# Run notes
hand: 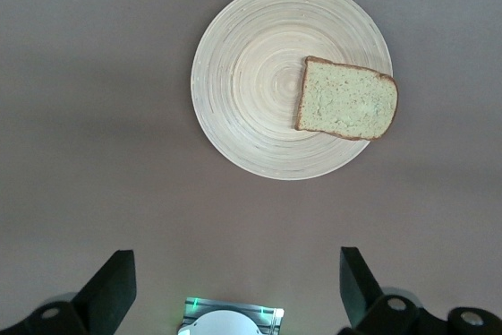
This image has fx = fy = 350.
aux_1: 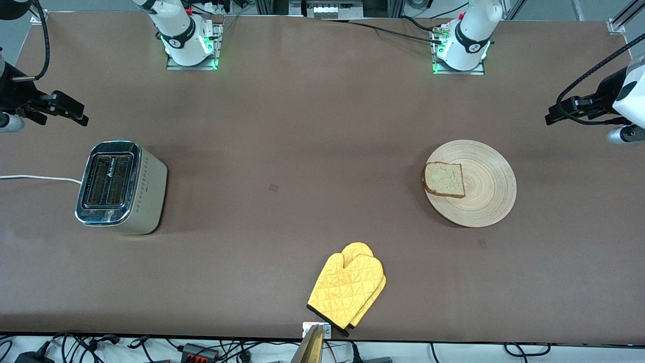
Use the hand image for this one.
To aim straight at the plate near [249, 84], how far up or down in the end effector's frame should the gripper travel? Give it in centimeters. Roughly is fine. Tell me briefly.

Go 9 centimeters up.

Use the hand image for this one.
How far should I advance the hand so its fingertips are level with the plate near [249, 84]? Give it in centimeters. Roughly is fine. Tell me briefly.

Looks like 39 centimeters.

